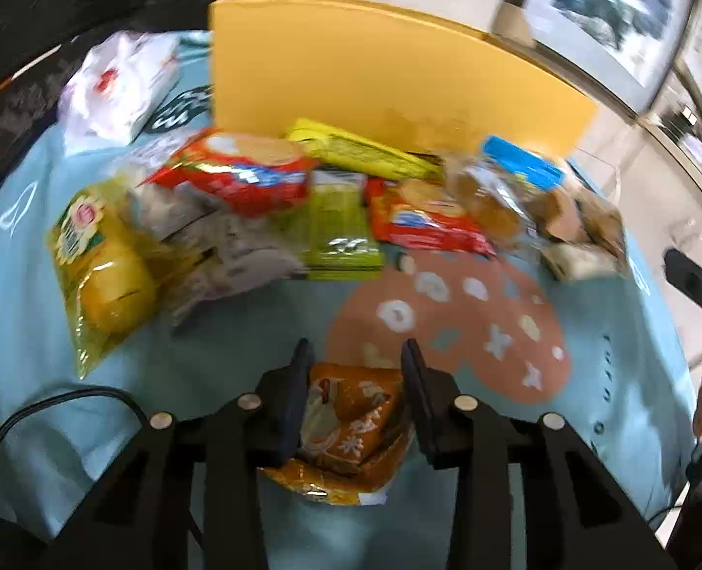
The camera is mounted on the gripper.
Where in the image can you see the yellow cake pack? x=103, y=272
Can the camera see the green pack right now? (yes/no) Yes
Any orange snack packet in view? (yes/no) Yes
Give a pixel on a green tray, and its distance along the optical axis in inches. The camera can't see the green tray from here.
Where in the image do you see the open yellow box, and how far from the camera (in inches)? x=381, y=72, 6.0 in
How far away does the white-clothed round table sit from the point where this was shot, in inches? This photo doesn't show any white-clothed round table.
